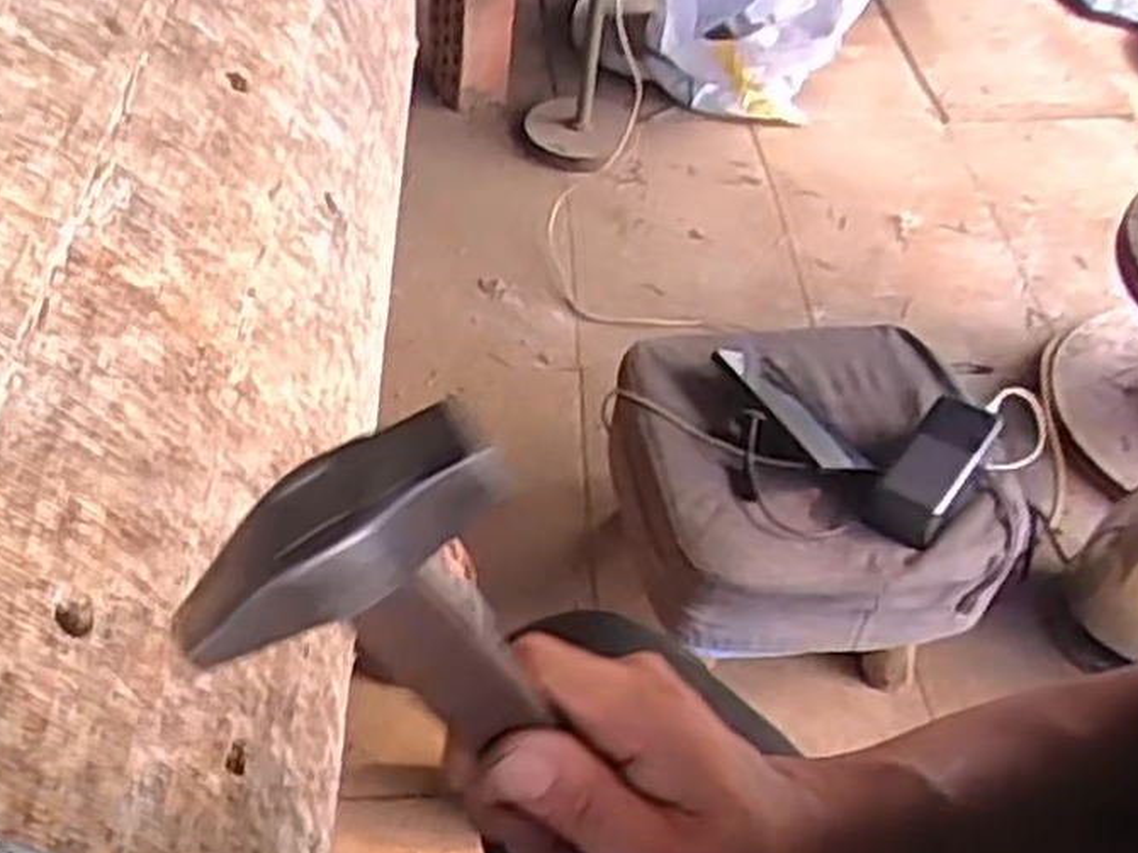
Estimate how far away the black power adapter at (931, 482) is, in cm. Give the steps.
Edges: (983, 407), (888, 539)
Actual size ≈ 13.1 cm
Size in pixels = sqrt((983 - 888)^2 + (539 - 407)^2) = 163 px
Focal length ≈ 1160 px
Distance = focal length * actual size / size in pixels = 1160 * 13.1 / 163 = 93.2 cm
